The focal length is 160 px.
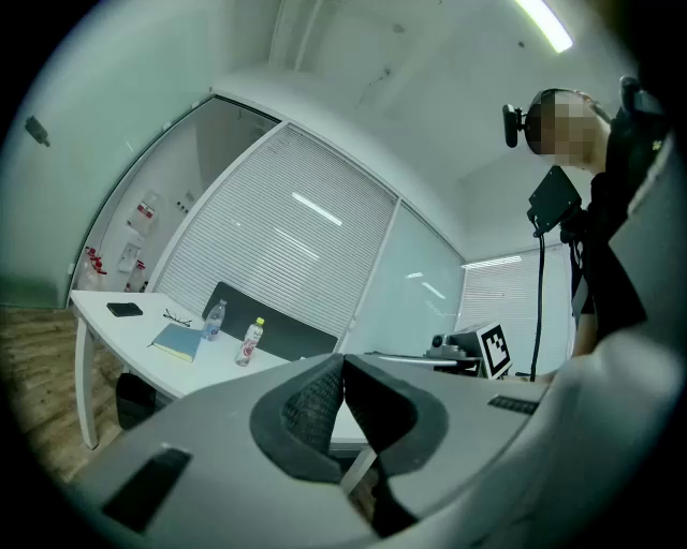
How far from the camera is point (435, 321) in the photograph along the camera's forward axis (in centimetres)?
147.2

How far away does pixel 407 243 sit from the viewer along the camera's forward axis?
143.7 centimetres

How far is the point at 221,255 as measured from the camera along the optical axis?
838 mm

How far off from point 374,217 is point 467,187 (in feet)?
6.236

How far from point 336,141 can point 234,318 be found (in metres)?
1.656

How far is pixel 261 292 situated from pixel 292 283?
19.6cm

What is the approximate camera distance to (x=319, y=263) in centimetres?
106.7

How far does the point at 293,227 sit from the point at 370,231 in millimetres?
602

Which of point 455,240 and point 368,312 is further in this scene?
point 455,240

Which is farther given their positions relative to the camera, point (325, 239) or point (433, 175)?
point (433, 175)

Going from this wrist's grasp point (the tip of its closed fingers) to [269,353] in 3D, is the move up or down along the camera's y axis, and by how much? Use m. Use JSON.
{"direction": "down", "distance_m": 0.422}

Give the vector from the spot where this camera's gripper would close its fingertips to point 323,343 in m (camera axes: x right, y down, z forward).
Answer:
(-0.118, 0.402, 0.846)

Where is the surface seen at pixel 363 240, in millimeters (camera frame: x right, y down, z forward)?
(169, -235, 1226)

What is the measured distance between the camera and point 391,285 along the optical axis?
50.86 inches

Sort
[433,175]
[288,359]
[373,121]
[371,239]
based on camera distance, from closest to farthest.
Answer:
[288,359] → [371,239] → [373,121] → [433,175]

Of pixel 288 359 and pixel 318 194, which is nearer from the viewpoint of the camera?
pixel 288 359

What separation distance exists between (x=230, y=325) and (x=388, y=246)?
1267mm

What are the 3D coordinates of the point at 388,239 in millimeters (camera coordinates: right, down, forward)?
(401, -271, 1347)

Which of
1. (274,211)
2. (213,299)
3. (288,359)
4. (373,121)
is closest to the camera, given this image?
(213,299)

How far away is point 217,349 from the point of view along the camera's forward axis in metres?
0.555

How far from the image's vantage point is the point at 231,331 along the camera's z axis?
0.764 metres

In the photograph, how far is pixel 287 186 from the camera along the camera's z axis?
1.051 m

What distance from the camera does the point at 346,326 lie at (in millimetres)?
1076

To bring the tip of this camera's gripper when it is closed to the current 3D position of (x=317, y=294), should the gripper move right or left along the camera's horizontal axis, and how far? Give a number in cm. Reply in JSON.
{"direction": "left", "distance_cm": 16.4}

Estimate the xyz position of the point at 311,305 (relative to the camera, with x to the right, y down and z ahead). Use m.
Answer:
(-0.188, 0.218, 1.011)

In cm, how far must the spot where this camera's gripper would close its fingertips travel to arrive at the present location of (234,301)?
91.5

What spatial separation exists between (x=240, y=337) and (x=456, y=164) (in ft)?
9.575
